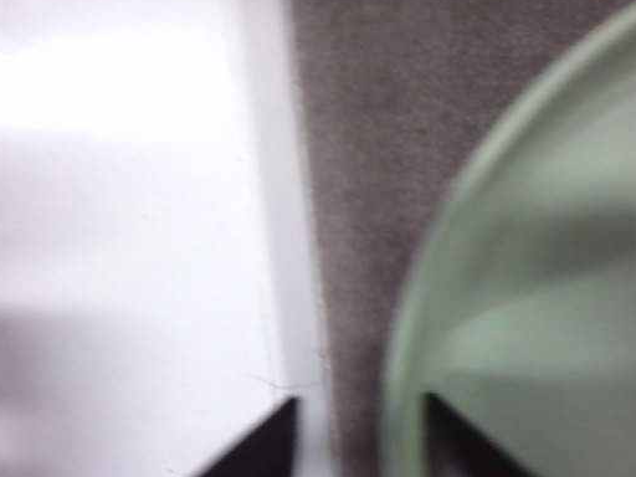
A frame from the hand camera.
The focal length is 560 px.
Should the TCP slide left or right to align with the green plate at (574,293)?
Right
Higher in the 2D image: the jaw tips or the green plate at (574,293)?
The green plate at (574,293)
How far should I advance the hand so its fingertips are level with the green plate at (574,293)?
Approximately 2.3in
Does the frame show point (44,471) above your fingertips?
No
